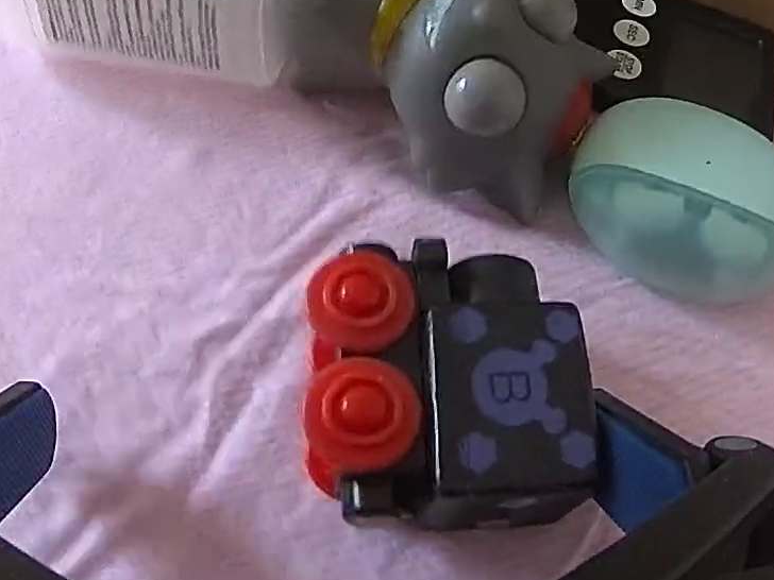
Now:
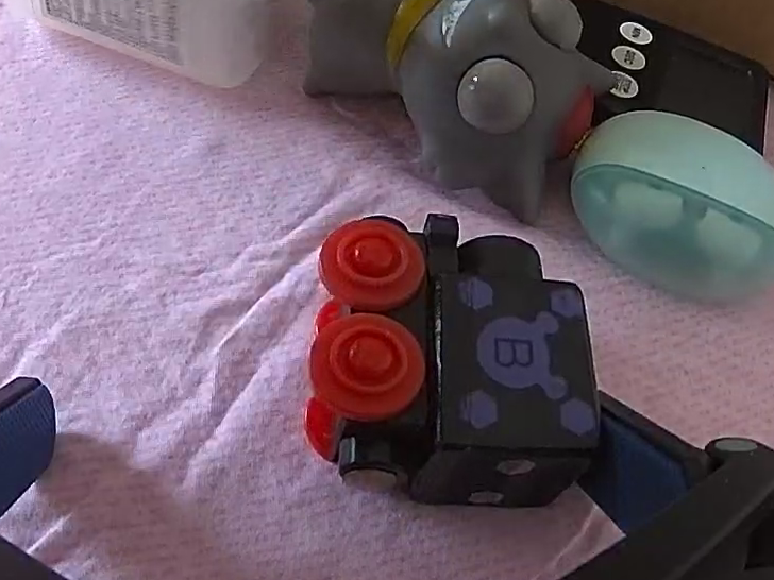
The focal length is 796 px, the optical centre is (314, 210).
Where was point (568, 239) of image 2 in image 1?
[568, 240]
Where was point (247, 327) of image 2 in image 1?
[239, 354]
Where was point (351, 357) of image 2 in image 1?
[343, 409]
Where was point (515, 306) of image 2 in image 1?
[509, 336]
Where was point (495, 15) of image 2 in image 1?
[482, 11]
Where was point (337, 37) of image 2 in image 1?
[320, 38]
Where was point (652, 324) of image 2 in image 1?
[655, 329]
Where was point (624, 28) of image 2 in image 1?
out of view
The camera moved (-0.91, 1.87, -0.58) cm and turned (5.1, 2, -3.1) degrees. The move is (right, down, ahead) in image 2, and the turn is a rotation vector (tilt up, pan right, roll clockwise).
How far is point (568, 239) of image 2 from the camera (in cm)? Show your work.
In image 1: (568, 240)
Lens distortion: too large to triangulate
Depth: about 18.4 cm
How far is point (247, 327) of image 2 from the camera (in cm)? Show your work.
In image 1: (239, 354)
Lens distortion: small
With the camera's turn undone = (239, 354) rotated by (-5.1, -2, 3.1) degrees = (199, 424)
Shift in y = 424 - 327 = 97 px
Pixels from centre = 424 - 210 = 214 px
Depth = (focal length * move down - pixels from centre * move ahead) / shift = (796 * 1.87 - 214 * (-0.58)) / 97 = (1488.52 - (-124.12)) / 97 = 1612.64 / 97 = 16.6 cm
